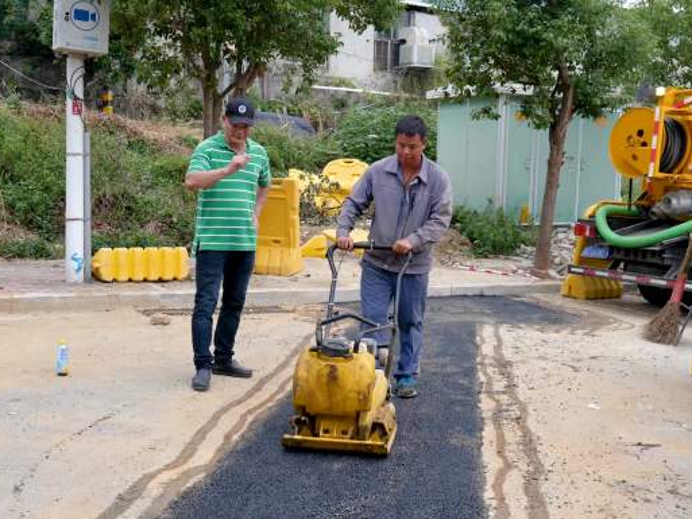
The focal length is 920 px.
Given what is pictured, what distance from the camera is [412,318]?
6.10 m

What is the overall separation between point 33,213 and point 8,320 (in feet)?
18.5

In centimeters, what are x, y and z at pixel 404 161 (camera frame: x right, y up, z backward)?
(37, 62, -584)

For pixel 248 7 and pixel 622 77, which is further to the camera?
pixel 622 77

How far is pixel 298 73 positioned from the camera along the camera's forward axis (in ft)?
46.5

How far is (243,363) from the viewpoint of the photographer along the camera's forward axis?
733 centimetres

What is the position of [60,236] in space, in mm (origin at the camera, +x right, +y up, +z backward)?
(-4302, 345, -13855)

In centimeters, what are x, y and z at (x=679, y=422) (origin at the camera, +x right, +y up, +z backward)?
(213, -104, -590)

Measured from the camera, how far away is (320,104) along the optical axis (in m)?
27.3

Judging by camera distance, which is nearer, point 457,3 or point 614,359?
point 614,359

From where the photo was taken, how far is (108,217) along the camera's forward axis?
14593 mm

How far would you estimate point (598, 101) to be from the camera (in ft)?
44.4

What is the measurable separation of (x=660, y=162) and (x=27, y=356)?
7570 millimetres

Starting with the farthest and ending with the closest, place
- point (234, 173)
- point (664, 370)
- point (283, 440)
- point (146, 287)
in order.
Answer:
point (146, 287) > point (664, 370) > point (234, 173) > point (283, 440)

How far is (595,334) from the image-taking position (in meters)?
9.48

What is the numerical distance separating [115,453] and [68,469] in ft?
1.13

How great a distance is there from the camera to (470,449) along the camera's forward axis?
5.13 metres

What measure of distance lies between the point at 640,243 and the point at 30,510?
8.53 meters

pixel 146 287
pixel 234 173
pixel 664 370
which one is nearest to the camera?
pixel 234 173

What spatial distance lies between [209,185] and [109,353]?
2.02 m

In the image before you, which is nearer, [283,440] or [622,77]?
[283,440]

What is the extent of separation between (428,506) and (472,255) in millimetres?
11997

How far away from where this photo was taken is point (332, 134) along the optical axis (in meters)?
23.7
